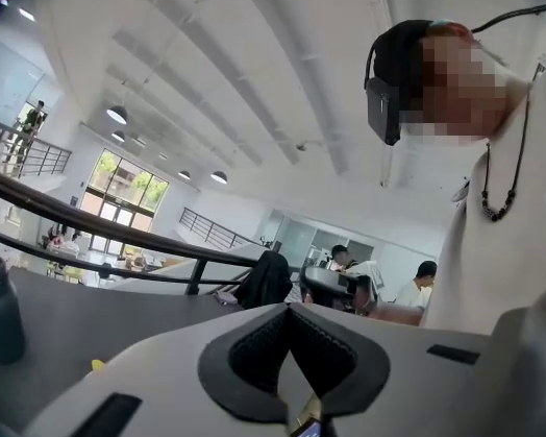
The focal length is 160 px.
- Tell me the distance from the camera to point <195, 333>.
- 7 cm
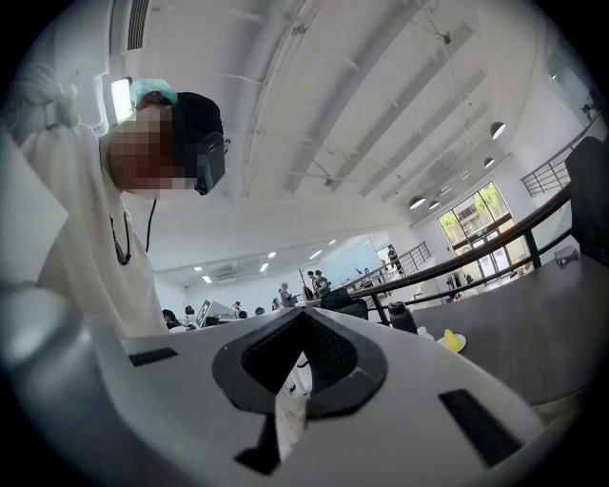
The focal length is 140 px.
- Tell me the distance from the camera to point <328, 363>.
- 7 cm
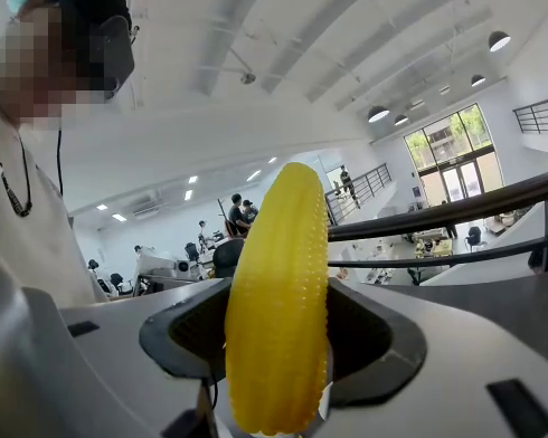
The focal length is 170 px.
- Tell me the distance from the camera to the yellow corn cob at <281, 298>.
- 7 cm
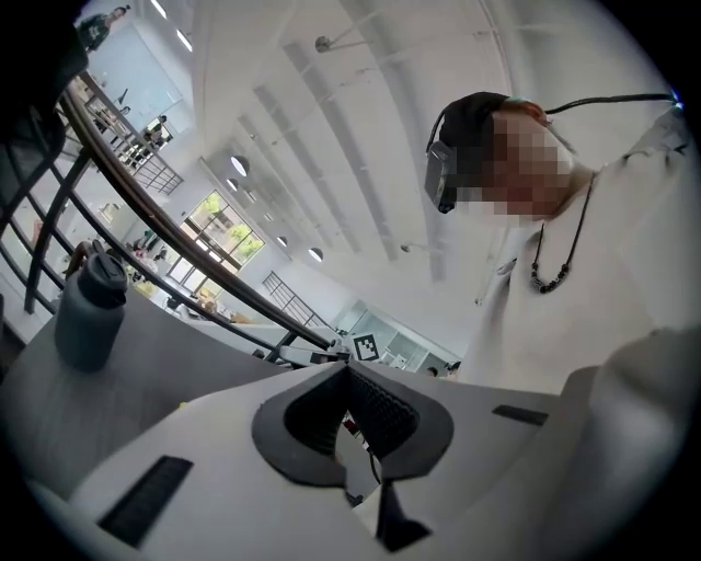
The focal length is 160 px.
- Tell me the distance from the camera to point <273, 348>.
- 90 cm
